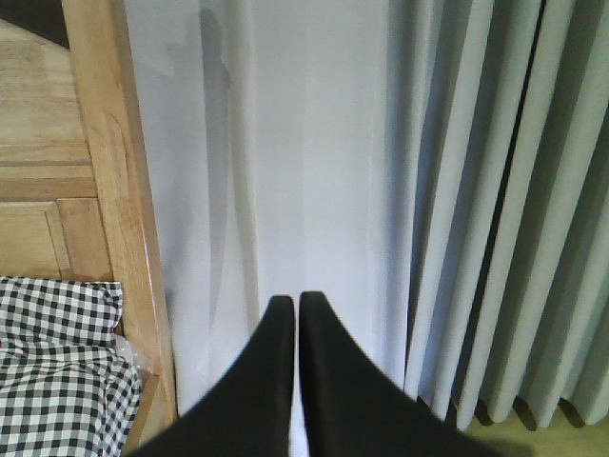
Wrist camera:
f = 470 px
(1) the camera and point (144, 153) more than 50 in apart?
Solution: no
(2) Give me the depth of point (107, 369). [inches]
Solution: 27.8 in
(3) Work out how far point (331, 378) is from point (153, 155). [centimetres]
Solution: 78.0 cm
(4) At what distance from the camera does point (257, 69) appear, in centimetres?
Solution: 72.4 cm
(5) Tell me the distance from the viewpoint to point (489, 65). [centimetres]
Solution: 87.0 cm
